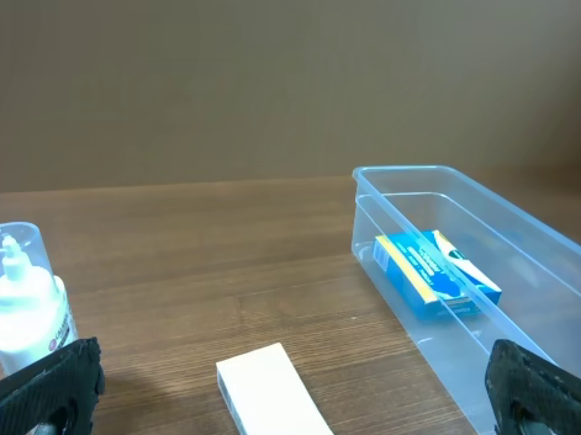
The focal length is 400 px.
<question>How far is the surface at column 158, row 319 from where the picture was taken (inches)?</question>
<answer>I'd estimate 13.9in.</answer>
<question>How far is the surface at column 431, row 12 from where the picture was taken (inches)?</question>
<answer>I'd estimate 22.7in.</answer>
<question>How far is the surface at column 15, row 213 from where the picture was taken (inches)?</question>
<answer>I'd estimate 19.3in.</answer>
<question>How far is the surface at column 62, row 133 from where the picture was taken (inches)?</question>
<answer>I'd estimate 20.4in.</answer>
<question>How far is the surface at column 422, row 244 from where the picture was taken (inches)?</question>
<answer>I'd estimate 12.0in.</answer>
